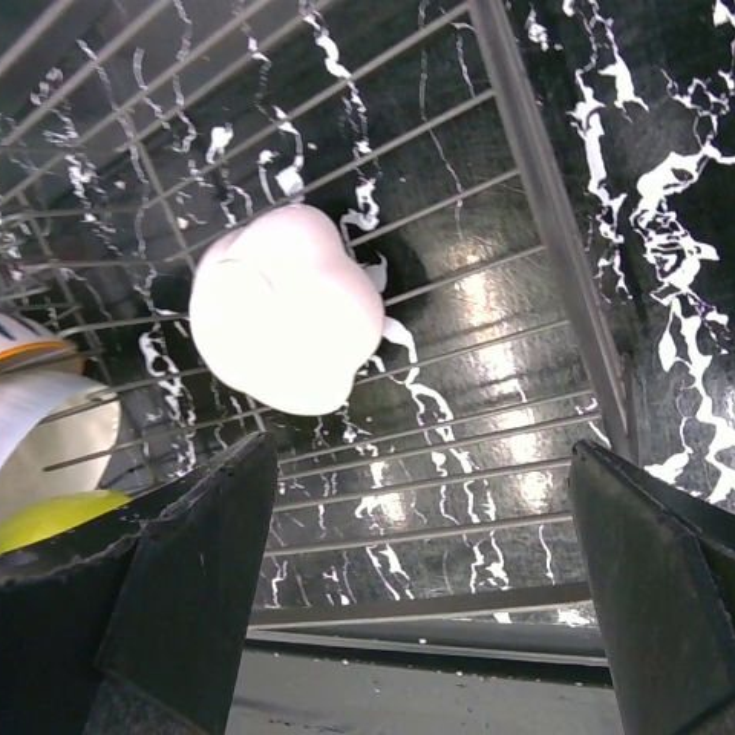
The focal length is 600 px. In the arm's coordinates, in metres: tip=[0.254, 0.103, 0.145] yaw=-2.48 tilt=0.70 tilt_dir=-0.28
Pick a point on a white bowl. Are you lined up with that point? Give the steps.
White bowl: pixel (287, 314)
Going straight down, the gripper lands at: (555, 331)
Gap right in the picture ≈ -0.087 m
Gap up in the picture ≈ 0.014 m
Picture right, in the arm's axes = (cos(yaw), sin(yaw)) = (cos(-2.48), sin(-2.48)) = (-0.789, -0.614)
Picture up, in the arm's axes = (-sin(yaw), cos(yaw)) = (0.614, -0.789)
Move = gap right × picture right + gap up × picture up = -0.087 × (-0.789, -0.614) + 0.014 × (0.614, -0.789) = (0.077, 0.042) m
Target = tip + move = (0.254, 0.103) + (0.077, 0.042) = (0.331, 0.145) m
Distance to move = √(0.077² + 0.042²) = 0.088 m
Lined up (within 0.02 m)? 0.088 ≥ 0.02, so no
